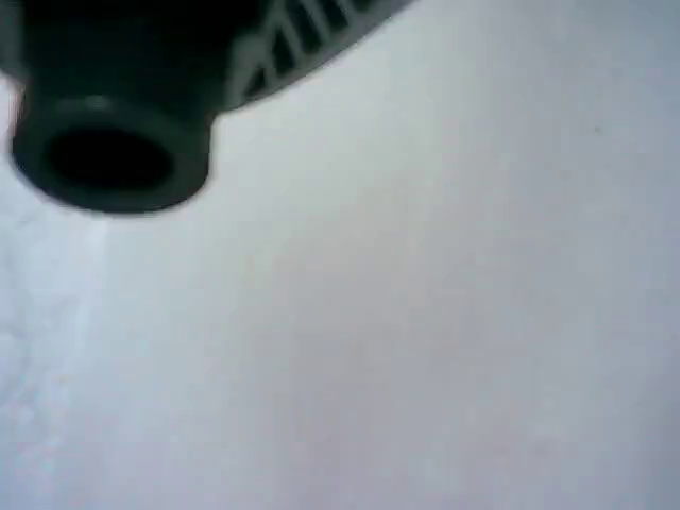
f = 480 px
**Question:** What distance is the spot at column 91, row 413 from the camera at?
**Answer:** Around 240 mm.

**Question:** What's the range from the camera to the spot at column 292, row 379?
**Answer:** Somewhere near 243 mm.

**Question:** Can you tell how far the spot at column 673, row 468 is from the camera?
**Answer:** About 238 mm from the camera.

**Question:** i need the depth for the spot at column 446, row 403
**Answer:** Depth: 243 mm.

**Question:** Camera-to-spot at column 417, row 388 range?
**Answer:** 243 mm.

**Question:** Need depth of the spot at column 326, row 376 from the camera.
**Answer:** Roughly 243 mm from the viewpoint.

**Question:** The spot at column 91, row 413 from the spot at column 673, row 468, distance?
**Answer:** About 290 mm apart.

